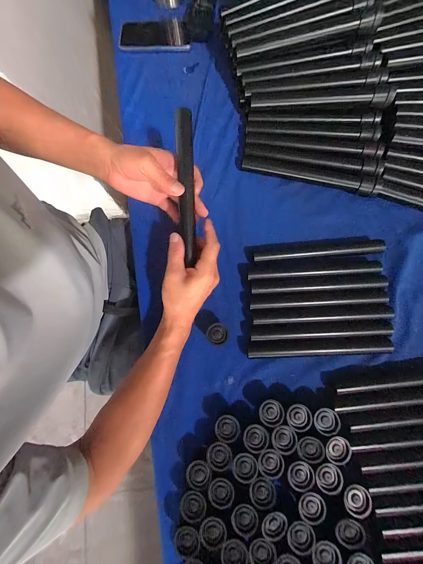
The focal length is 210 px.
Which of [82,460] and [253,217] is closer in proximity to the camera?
[82,460]

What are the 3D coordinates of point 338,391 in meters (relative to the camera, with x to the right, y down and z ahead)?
(0.189, 0.163, 0.313)

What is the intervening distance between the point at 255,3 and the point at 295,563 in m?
0.88

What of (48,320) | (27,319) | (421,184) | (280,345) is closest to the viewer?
(27,319)

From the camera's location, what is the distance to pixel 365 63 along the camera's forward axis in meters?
0.38

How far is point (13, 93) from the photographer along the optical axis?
0.884 feet

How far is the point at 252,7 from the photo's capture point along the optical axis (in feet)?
1.30

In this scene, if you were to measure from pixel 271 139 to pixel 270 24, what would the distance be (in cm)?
20.4

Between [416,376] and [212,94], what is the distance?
63.3 centimetres

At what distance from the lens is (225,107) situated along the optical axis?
436 millimetres

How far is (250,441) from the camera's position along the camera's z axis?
0.966 ft

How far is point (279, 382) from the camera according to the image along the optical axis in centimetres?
33.5

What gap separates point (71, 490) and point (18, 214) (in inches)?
12.27

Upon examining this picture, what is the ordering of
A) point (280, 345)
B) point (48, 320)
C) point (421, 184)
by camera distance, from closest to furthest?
point (48, 320)
point (280, 345)
point (421, 184)

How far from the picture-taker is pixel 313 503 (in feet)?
0.90

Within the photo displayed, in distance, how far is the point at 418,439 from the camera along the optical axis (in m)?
0.29

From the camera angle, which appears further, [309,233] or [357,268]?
[309,233]

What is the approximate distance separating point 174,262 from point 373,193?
0.39 m

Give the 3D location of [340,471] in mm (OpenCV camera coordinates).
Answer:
(173, 254, 281)

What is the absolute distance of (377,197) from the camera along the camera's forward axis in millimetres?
386

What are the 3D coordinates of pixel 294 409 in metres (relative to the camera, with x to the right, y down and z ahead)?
(0.119, 0.184, 0.302)

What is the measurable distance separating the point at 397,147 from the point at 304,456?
1.738 feet

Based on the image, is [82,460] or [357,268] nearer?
[82,460]
